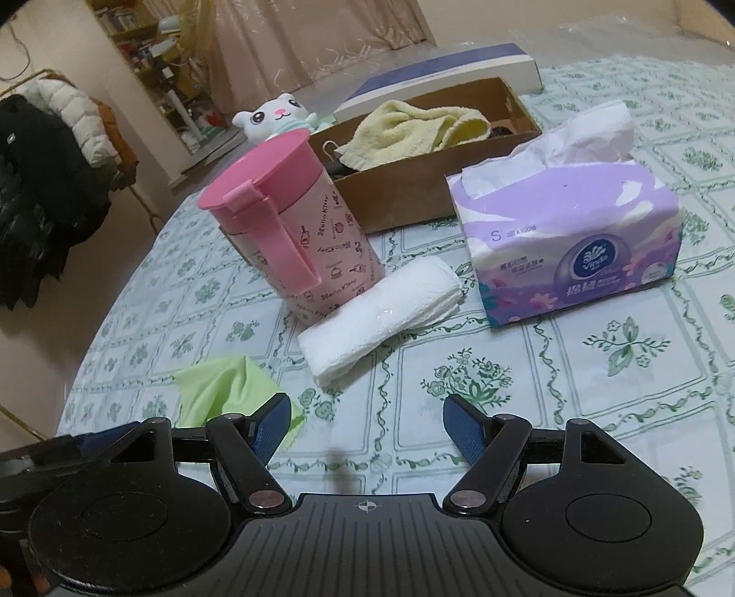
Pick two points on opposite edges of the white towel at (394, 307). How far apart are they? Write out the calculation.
Physical size ≈ 11.5 cm
Endpoints: (305, 358), (455, 274)
Apparent size = √((455 − 305)² + (358 − 274)²) = 172 px
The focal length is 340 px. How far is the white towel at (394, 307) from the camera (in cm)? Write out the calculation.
Distance = focal length × physical size ÷ apparent size = 340 × 11.5 ÷ 172 = 22.7 cm
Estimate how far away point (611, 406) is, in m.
0.138
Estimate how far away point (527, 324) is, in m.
0.191
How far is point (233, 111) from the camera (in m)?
1.878
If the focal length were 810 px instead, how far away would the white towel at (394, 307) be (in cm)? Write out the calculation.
Distance = focal length × physical size ÷ apparent size = 810 × 11.5 ÷ 172 = 54.2 cm
